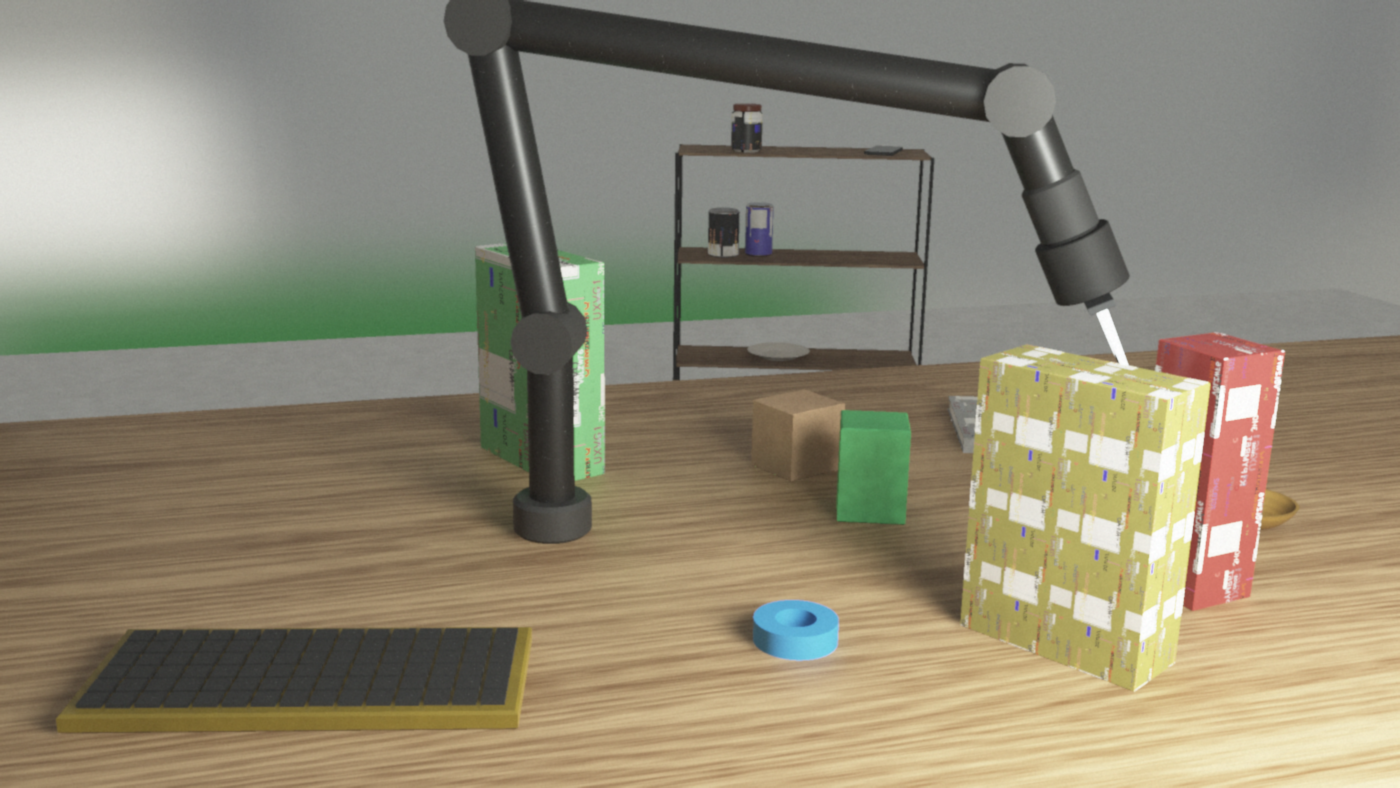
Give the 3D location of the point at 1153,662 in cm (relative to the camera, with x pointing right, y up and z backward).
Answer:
(32.9, -19.5, -98.7)

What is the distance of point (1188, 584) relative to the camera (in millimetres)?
1105

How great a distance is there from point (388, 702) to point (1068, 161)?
66.1 centimetres

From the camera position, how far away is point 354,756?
87.5cm

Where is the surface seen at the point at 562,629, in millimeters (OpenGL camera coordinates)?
(-107, -183, -1055)

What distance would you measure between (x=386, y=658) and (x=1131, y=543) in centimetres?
53.2

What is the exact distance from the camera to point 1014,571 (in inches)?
40.42

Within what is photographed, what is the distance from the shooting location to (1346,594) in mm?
1142

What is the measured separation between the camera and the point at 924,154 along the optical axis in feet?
10.375

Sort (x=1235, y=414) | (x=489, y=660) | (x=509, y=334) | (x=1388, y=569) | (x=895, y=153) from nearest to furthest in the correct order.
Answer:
(x=489, y=660)
(x=1235, y=414)
(x=1388, y=569)
(x=509, y=334)
(x=895, y=153)

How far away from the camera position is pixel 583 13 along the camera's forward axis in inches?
43.57

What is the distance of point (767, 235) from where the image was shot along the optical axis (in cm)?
323.6

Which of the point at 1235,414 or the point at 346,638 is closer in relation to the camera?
the point at 346,638

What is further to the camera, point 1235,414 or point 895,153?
point 895,153

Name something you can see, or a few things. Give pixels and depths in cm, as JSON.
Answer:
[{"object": "box", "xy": [1082, 510], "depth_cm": 97.5}, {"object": "keyboard", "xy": [305, 680], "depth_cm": 93.6}]

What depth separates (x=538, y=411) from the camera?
3.932ft

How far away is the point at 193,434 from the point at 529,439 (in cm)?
50.0

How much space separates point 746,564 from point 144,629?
486 millimetres
